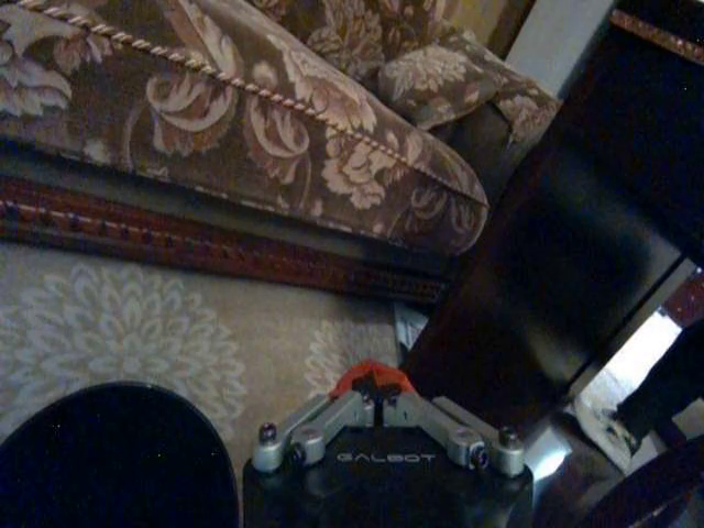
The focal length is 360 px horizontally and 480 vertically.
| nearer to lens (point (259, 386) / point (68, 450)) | point (68, 450) |
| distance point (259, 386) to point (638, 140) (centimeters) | 77.8 |
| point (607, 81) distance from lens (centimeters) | 52.9 |
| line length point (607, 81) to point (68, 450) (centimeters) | 79.0 |
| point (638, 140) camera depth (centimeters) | 51.8 |
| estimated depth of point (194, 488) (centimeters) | 44.4 |
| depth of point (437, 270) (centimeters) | 129.6 |
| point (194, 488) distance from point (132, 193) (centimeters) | 46.8 |
